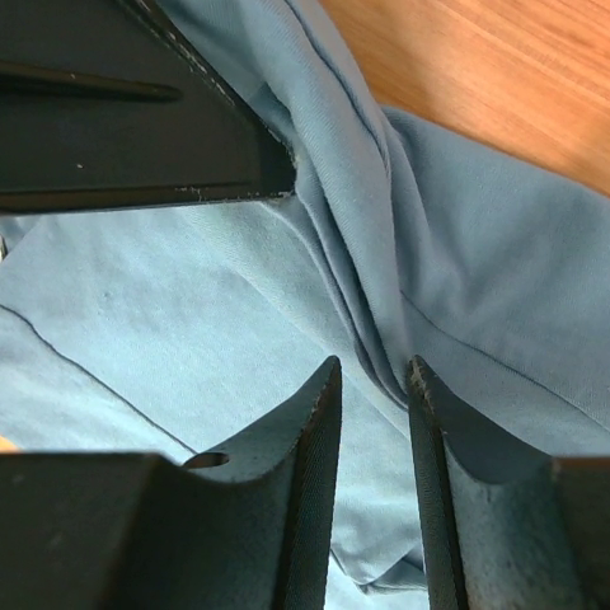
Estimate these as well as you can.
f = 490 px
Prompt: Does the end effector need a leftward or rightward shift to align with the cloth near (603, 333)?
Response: right

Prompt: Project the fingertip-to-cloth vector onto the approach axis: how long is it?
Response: 0.9 centimetres

